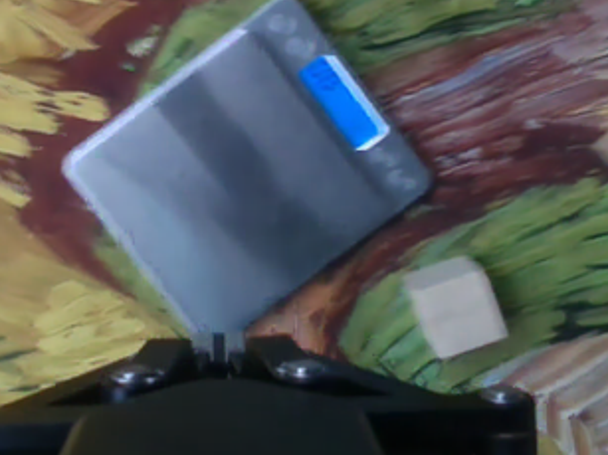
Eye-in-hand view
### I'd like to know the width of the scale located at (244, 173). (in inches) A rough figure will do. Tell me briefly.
About 5in.

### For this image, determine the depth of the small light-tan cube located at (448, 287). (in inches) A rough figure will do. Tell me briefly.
The camera is 15in from the small light-tan cube located at (448, 287).

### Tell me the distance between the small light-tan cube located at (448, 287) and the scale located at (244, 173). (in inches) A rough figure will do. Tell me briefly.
Around 4in.

